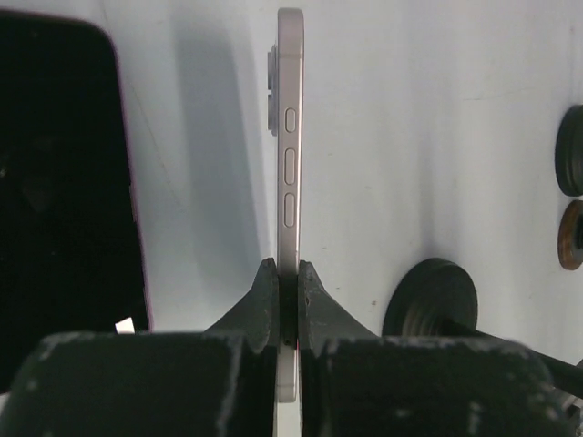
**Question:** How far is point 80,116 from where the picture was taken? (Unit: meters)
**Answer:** approx. 0.151 meters

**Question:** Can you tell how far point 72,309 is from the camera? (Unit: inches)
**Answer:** approx. 6.2 inches

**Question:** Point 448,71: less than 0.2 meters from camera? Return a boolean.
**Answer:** false

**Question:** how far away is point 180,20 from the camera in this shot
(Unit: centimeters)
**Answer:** approx. 17.3 centimeters

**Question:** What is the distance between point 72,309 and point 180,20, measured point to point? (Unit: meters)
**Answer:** approx. 0.145 meters

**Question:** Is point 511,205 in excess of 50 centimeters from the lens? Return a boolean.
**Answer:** false

